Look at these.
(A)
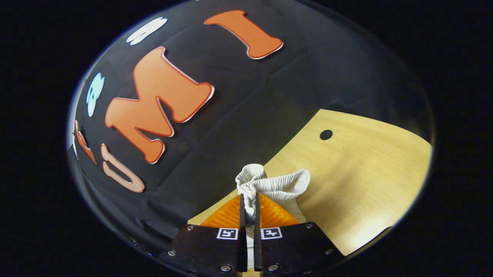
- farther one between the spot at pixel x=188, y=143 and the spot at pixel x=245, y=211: The spot at pixel x=188, y=143.
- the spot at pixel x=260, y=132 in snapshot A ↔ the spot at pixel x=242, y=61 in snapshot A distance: 30.4 centimeters.
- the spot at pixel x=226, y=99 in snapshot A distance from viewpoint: 38.6 centimeters.
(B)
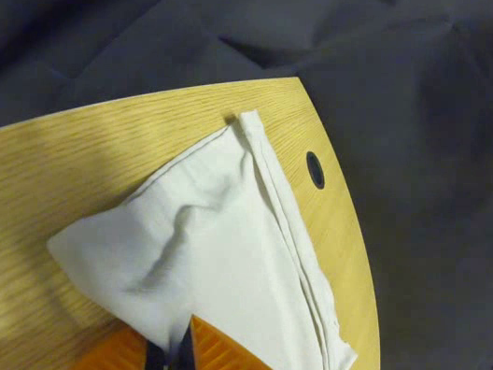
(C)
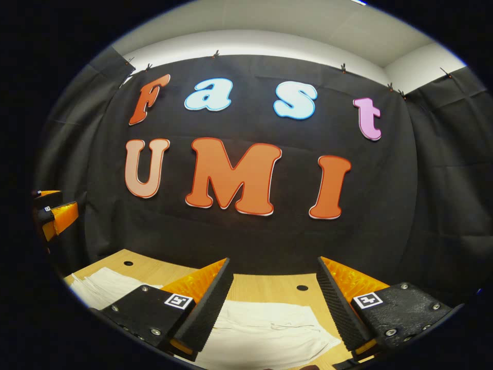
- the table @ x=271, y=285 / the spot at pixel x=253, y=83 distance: 109.9 centimeters.
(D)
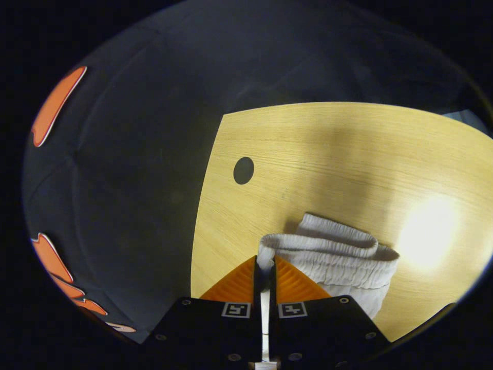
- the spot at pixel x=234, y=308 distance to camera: 6.1 centimeters.
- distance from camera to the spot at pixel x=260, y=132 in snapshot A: 45.7 centimeters.
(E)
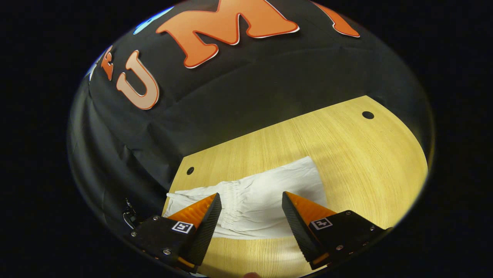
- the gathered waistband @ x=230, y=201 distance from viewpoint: 29.2 centimeters.
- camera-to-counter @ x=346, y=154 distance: 26.6 centimeters.
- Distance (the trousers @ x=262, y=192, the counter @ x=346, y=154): 26.5 centimeters.
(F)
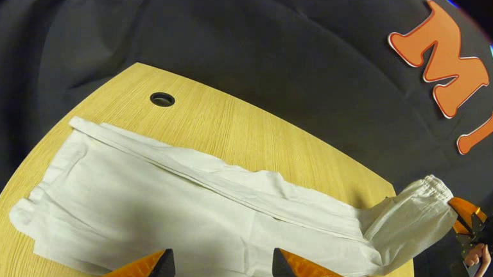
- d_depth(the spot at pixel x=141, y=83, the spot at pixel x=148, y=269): 36.8 centimeters.
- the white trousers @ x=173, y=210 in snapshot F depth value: 25.6 centimeters.
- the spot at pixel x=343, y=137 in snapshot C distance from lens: 66.8 centimeters.
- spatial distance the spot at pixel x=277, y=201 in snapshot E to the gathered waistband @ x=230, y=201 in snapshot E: 12.2 centimeters.
